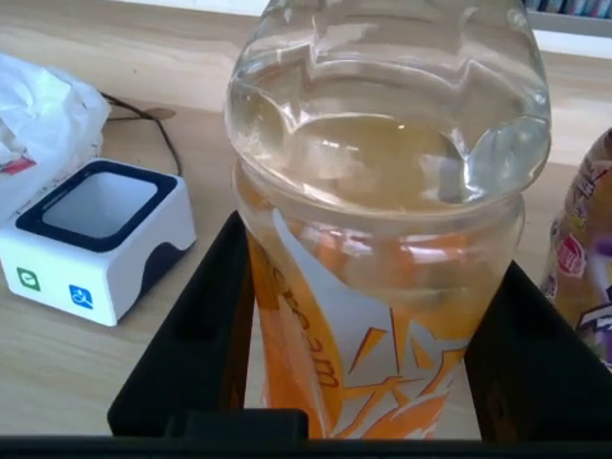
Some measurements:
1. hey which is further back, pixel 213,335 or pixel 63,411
pixel 63,411
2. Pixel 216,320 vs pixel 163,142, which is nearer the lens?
pixel 216,320
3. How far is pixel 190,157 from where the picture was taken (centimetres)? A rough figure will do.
53
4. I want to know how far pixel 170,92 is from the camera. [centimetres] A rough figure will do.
65
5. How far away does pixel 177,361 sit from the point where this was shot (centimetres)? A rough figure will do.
8
